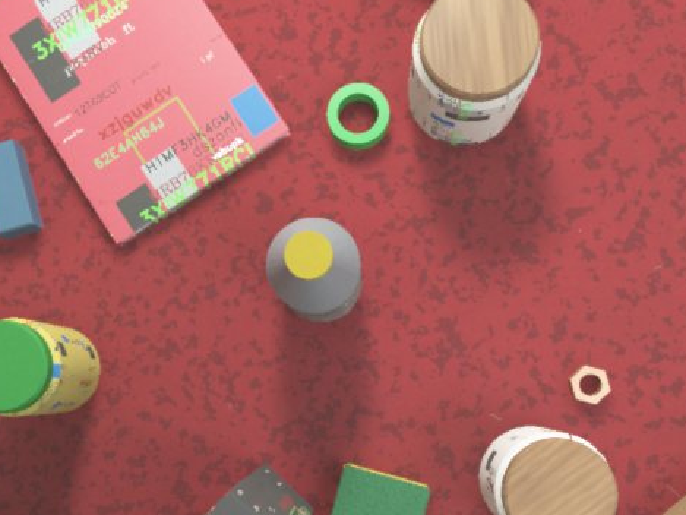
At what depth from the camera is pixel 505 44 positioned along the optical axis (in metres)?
0.634

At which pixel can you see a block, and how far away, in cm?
(9, 189), 72.6 cm

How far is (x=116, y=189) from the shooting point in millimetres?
736

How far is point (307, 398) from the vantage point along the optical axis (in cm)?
72.4

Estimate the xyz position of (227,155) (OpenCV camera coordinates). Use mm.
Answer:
(-90, -79, 737)

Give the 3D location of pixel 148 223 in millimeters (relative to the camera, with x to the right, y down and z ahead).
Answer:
(-152, -27, 732)

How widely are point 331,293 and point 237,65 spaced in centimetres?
23.1

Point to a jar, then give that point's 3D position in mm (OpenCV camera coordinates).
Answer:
(549,487), at (131, 146, 598)

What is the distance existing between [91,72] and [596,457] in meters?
0.477

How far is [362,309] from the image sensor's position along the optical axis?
0.732m

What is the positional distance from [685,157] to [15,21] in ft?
1.761

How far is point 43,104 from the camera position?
29.42 inches

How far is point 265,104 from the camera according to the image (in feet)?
2.433

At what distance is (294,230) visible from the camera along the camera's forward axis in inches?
24.44

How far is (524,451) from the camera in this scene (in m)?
0.603
